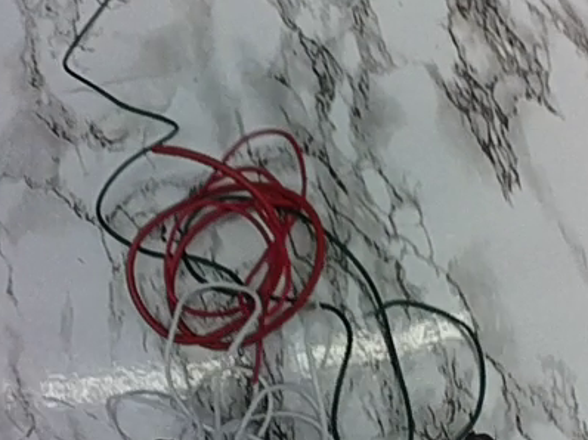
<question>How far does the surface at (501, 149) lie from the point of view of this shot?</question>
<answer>0.219 m</answer>
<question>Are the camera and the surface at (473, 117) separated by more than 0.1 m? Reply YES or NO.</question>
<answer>YES</answer>
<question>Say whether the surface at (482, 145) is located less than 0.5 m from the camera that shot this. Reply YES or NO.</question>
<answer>YES</answer>
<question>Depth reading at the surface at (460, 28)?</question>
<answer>0.236 m</answer>
